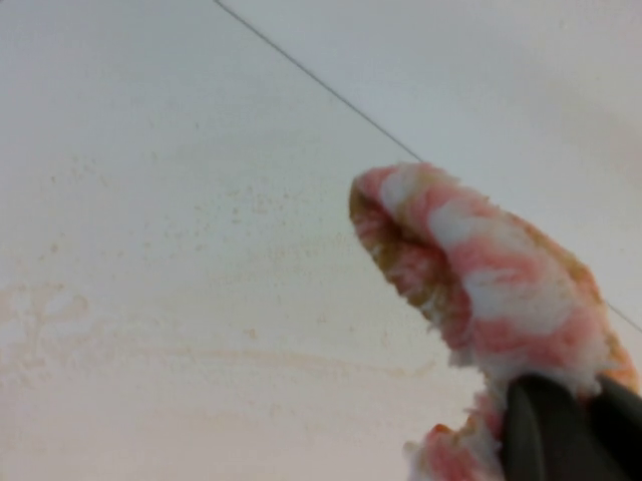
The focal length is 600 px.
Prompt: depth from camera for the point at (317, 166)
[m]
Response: I'd say 0.456 metres.

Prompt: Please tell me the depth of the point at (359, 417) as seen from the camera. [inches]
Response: Around 16.3 inches.

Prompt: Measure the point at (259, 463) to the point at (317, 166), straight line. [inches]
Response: Straight line: 8.4 inches.

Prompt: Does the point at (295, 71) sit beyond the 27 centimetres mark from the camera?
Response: Yes.

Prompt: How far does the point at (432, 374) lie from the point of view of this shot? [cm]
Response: Looks like 42.9 centimetres.

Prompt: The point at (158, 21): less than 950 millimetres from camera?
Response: Yes.

